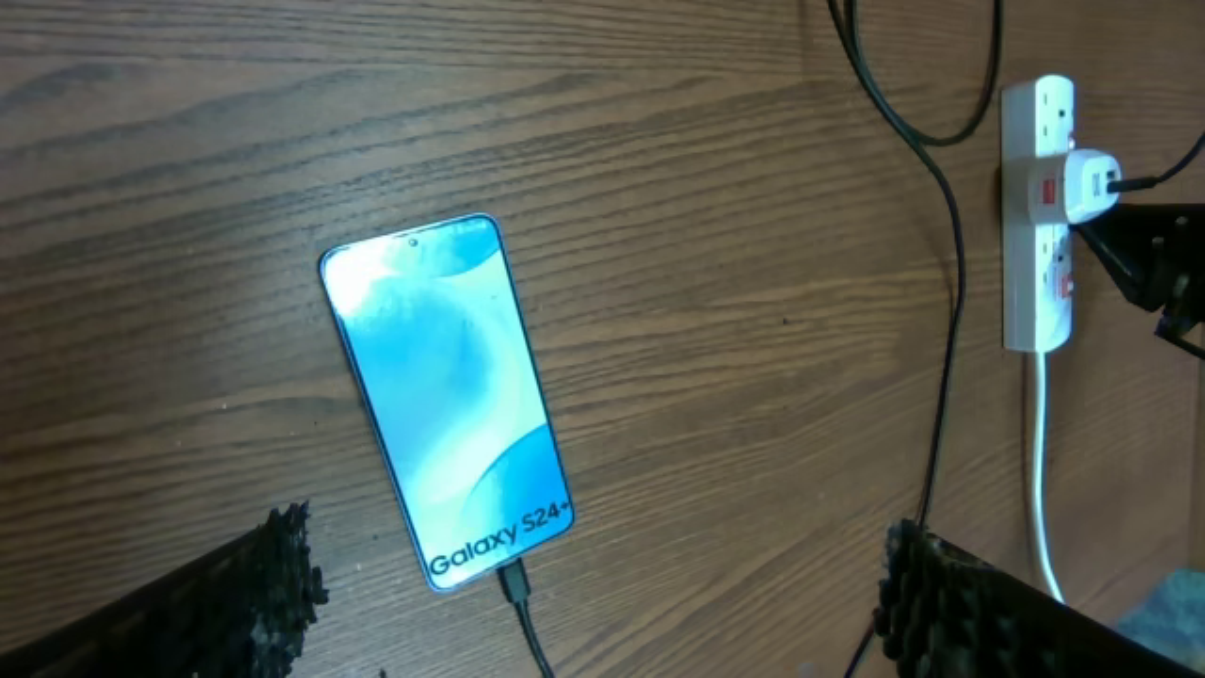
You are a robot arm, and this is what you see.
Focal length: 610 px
<question>Assuming identical actual sizes, which would cover more pixels: the phone at pixel (420, 285) or the socket at pixel (1036, 102)?</question>
<answer>the phone</answer>
<question>To help a person at the camera spot the socket at pixel (1036, 102), should I tell them it's left or right of the phone at pixel (420, 285)?</question>
<answer>right</answer>
<question>From the camera's view, a person staring at the phone at pixel (420, 285) hears 'look at the socket at pixel (1036, 102)'. Which way do they turn, right or left?</question>
<answer>right</answer>
<question>If a horizontal line swept up the image from its bottom edge, which would it touch first, the phone at pixel (420, 285) or the socket at pixel (1036, 102)?</question>
<answer>the phone</answer>
